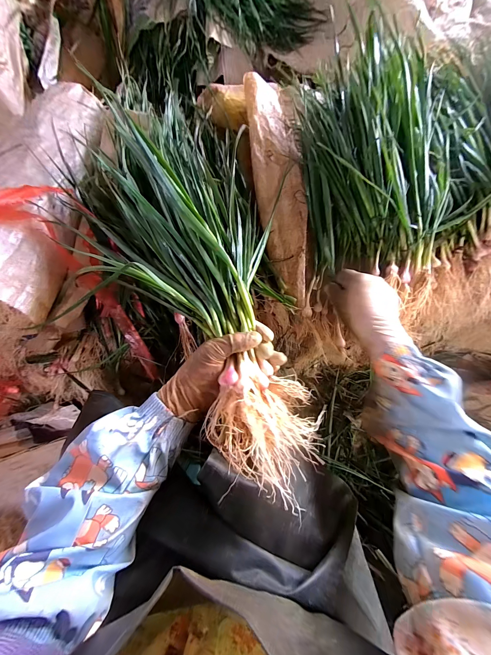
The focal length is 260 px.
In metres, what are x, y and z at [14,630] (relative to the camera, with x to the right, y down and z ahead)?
(-0.165, 0.216, 0.186)

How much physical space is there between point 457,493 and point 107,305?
483mm

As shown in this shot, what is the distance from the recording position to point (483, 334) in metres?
0.605

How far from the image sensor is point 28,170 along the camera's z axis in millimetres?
429

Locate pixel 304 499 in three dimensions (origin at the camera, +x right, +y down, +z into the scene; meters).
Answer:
(0.061, 0.177, 0.266)

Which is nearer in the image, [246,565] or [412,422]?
[246,565]

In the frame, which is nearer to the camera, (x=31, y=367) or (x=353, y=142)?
(x=353, y=142)

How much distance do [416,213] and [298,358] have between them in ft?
0.924

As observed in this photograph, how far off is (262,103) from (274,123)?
0.045m

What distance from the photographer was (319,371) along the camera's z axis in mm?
711

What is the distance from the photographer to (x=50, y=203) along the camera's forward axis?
42.5cm

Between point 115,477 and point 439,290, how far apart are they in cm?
51.5

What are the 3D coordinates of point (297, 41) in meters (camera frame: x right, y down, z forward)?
(0.150, -0.822, 0.745)

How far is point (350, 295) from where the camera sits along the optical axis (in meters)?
0.335

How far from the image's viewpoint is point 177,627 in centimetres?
19.5

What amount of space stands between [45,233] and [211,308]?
0.303 m

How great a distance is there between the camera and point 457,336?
2.112ft

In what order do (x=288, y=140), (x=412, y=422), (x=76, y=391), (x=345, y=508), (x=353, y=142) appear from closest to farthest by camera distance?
(x=412, y=422) → (x=345, y=508) → (x=353, y=142) → (x=288, y=140) → (x=76, y=391)

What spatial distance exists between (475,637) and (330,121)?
1.930 ft

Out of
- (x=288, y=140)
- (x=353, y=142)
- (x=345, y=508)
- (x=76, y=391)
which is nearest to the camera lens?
(x=345, y=508)

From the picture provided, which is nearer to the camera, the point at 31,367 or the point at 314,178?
the point at 314,178

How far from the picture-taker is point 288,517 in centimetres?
25.0

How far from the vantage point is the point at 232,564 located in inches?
9.27
